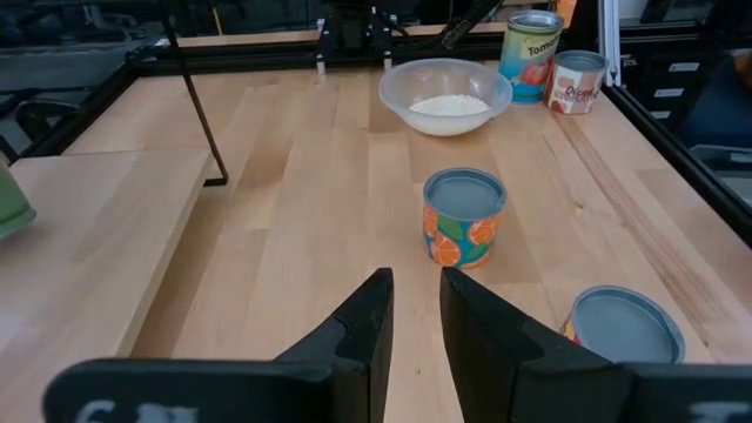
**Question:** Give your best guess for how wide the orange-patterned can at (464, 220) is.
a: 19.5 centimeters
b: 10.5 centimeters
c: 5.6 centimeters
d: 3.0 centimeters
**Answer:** c

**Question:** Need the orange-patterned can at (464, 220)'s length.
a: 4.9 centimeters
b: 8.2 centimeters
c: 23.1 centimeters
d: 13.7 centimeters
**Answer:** b

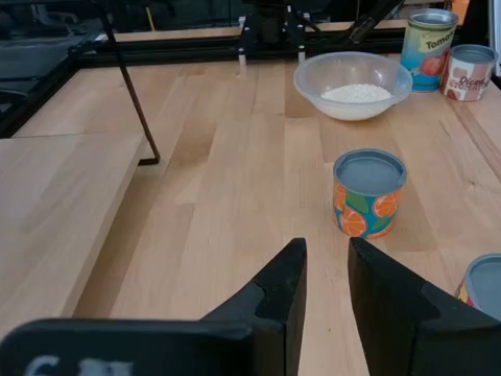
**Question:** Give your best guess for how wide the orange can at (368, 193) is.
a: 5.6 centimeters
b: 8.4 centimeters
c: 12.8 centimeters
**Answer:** a

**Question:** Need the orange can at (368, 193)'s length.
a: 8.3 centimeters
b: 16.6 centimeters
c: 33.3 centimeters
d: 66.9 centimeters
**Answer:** a

